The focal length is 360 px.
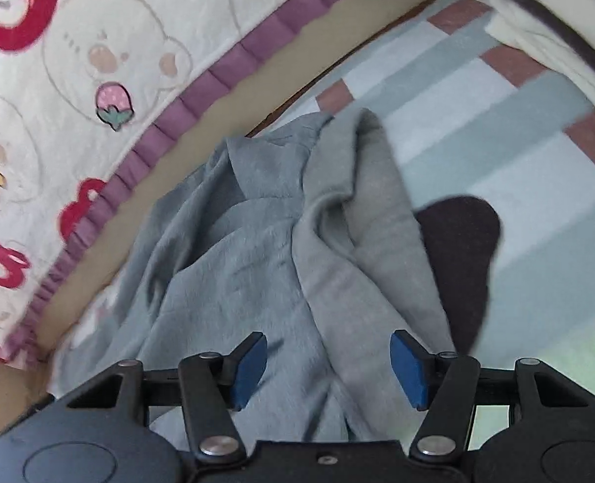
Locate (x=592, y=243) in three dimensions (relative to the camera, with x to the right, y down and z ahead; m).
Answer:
(0.167, 0.001, 0.151)

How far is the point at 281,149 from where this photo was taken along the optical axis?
390 mm

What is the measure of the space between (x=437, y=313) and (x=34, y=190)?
66.8 centimetres

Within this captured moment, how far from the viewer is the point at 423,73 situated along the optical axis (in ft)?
1.009

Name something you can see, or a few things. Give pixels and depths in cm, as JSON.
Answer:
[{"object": "dark cloth", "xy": [466, 250], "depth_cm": 20.7}, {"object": "quilt", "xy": [62, 78], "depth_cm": 39.5}]

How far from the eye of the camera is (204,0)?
367 mm

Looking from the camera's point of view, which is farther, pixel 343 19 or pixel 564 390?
pixel 343 19

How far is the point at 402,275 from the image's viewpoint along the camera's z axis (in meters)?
0.229

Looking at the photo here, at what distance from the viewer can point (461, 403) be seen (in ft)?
0.205

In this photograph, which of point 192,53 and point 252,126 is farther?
point 252,126

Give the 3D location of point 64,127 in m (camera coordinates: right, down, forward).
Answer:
(-0.371, -0.178, 0.452)

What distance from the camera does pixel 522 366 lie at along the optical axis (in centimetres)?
7.6

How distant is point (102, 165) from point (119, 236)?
0.166m

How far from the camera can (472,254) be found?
0.203m

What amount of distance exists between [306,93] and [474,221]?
1.036ft

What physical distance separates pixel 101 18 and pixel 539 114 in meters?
0.507

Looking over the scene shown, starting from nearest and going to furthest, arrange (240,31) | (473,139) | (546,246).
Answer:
(546,246) → (473,139) → (240,31)

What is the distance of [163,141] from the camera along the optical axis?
1.688 ft
